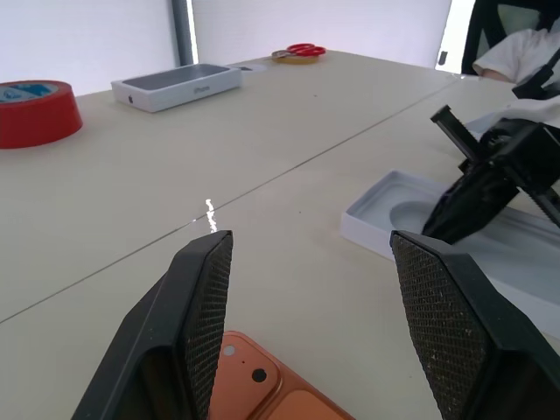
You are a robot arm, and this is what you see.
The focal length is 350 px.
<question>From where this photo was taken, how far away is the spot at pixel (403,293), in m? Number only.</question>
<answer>0.096</answer>
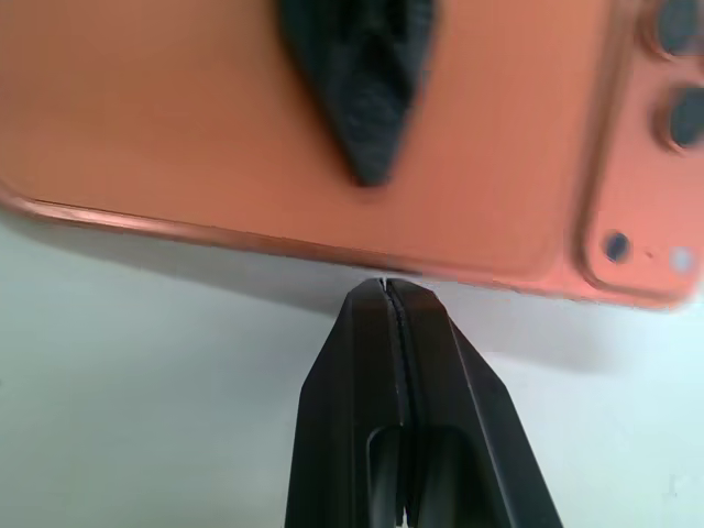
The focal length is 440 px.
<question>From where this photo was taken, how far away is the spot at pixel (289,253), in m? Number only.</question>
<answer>0.090</answer>
